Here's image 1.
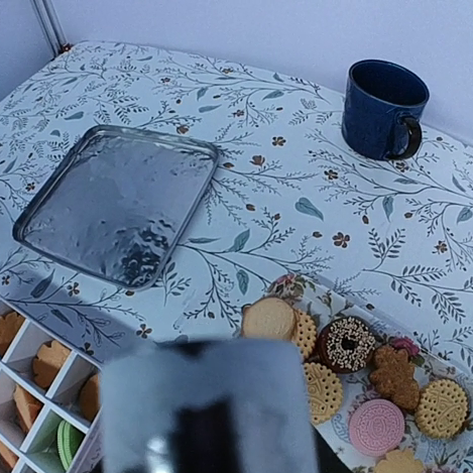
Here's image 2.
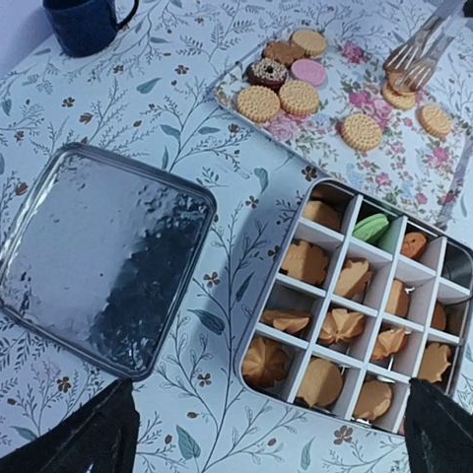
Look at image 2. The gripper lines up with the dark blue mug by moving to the left.
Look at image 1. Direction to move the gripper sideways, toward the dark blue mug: right.
